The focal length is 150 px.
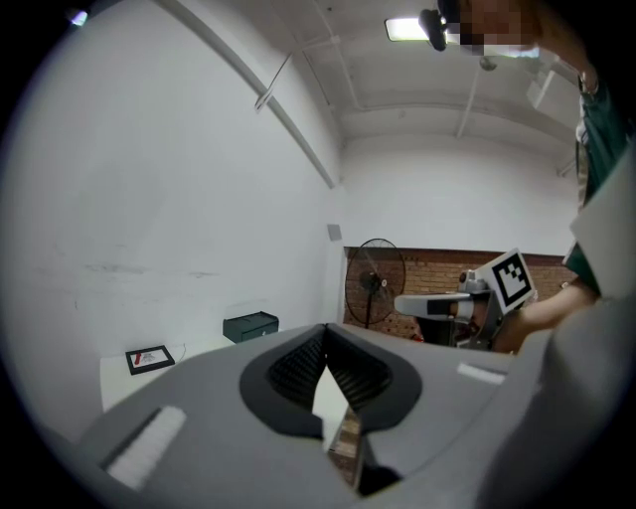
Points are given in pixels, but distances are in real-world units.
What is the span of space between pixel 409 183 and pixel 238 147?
5.664 feet

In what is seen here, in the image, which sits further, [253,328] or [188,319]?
[253,328]

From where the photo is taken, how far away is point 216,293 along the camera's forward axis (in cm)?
55.5

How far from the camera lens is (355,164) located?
1.757m

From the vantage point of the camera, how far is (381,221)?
1.556 m

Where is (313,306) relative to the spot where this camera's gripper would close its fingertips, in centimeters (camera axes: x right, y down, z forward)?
(-5.9, 46.7, 130.8)

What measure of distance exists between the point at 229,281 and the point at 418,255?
1781 mm

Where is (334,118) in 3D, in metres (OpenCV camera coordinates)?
(0.199, -1.715, 1.517)

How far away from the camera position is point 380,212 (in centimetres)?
157.0

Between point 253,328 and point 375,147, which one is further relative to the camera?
point 375,147

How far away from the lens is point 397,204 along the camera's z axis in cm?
150.9

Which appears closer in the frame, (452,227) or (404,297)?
(404,297)

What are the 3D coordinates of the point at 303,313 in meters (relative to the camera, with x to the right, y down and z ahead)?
(-0.132, 0.524, 1.249)

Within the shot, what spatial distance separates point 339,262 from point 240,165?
4.336 feet

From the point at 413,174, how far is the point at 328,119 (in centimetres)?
117.4

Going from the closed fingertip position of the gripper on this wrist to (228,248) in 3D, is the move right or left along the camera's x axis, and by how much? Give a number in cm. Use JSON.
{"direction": "left", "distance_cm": 41.3}

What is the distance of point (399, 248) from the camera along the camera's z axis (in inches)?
58.50

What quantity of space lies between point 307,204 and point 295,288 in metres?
0.702

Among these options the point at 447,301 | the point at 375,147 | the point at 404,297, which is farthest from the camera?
the point at 375,147

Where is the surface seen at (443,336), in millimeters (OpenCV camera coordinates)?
(185, 123, 167)

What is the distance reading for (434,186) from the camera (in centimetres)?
137.7

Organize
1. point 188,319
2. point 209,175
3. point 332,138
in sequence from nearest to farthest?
point 188,319, point 209,175, point 332,138

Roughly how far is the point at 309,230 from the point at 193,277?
959mm

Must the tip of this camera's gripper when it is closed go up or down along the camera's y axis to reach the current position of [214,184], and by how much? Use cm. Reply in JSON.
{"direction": "up", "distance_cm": 34.2}

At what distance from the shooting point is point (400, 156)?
1557mm

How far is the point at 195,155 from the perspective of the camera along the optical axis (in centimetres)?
41.7

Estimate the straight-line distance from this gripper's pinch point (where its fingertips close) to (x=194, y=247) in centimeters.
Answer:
60.2
